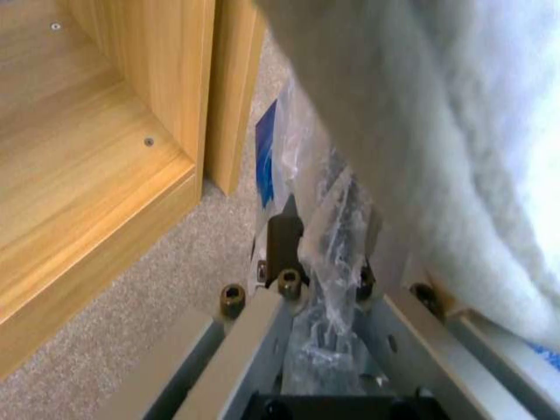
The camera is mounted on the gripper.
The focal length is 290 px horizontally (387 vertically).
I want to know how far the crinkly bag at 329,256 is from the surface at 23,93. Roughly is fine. 21 inches.
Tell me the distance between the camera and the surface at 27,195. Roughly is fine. 14 inches.
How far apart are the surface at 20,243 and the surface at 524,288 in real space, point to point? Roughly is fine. 18 inches.
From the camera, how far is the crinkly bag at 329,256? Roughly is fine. 4 inches.
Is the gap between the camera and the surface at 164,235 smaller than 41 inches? Yes.
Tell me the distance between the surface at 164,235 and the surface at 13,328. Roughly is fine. 8 inches.
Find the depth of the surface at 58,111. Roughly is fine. 17 inches.
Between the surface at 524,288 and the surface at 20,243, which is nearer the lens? The surface at 524,288.
